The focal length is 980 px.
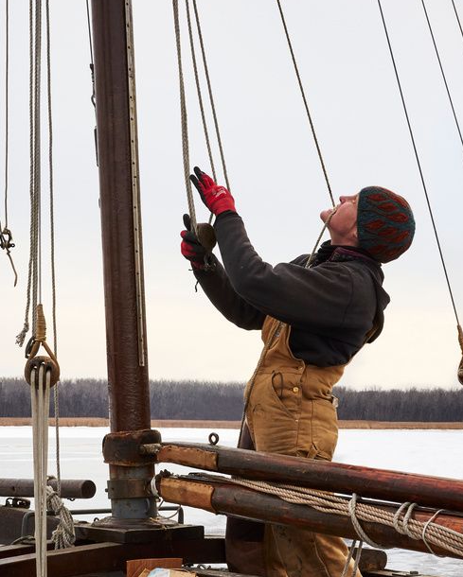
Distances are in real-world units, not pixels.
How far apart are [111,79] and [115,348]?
941 millimetres

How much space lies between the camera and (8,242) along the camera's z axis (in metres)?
3.92

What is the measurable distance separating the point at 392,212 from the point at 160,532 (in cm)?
126

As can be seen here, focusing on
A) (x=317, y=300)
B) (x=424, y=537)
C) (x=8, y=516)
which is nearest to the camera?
(x=424, y=537)

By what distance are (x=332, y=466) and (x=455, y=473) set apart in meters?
11.8

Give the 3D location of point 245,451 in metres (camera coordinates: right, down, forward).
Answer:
(0.04, 0.44, 2.63)

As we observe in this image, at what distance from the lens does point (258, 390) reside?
3054 millimetres

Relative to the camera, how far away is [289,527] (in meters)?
2.82

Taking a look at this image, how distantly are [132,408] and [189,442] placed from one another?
41 centimetres

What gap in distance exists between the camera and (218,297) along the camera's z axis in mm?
3497

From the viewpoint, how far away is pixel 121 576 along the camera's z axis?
298 centimetres

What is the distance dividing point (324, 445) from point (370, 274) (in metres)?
0.56

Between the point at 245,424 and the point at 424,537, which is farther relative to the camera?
the point at 245,424

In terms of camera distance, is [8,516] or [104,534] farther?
[8,516]

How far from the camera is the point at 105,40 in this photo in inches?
137

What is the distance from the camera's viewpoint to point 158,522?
3143 millimetres

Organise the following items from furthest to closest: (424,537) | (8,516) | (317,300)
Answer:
(8,516) → (317,300) → (424,537)

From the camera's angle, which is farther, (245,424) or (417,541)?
(245,424)

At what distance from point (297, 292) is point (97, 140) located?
1009 mm

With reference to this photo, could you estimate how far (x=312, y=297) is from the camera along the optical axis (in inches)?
114

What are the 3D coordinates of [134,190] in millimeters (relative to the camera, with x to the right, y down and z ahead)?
(-330, -334, 3376)

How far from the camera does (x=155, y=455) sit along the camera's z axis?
3.12m

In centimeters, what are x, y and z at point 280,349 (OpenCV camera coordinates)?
(15, 19, 307)
